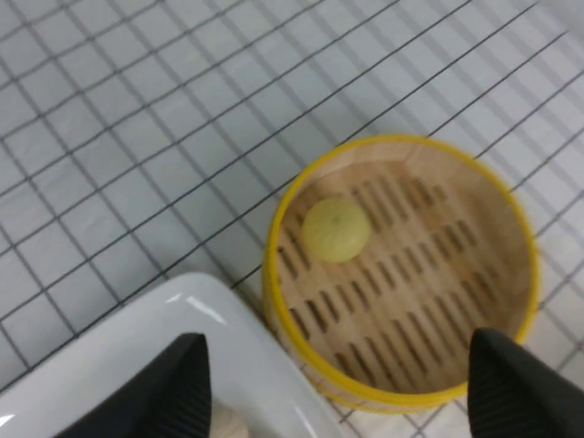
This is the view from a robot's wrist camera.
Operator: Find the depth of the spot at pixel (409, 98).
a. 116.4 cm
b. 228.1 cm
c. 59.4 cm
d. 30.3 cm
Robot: c. 59.4 cm
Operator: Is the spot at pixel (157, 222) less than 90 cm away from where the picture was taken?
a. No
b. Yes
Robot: b. Yes
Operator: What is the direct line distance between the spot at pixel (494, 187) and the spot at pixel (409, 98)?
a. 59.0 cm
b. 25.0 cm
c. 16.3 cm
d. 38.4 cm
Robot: c. 16.3 cm
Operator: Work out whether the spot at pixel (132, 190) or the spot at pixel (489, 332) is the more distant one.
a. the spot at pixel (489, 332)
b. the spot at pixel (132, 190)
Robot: b. the spot at pixel (132, 190)
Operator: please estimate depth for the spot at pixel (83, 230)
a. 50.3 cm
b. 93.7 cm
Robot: a. 50.3 cm
